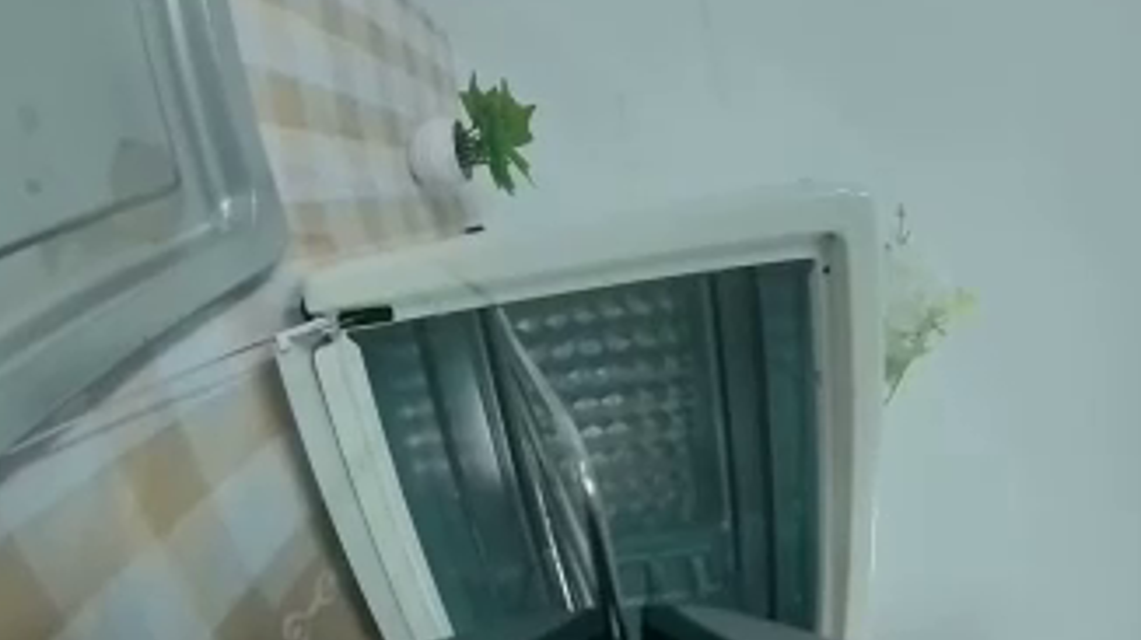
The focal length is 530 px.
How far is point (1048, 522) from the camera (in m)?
0.696
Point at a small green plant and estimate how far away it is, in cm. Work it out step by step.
Location: (495, 120)
Opposite edges: (491, 179), (497, 84)
Span in pixels = √((497 − 491)² + (179 − 84)²) = 95 px
True span ≈ 7.6 cm
Depth = focal length × true span / span in pixels = 530 × 7.6 / 95 = 42.4 cm
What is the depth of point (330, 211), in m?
0.275
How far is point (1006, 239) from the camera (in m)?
0.595
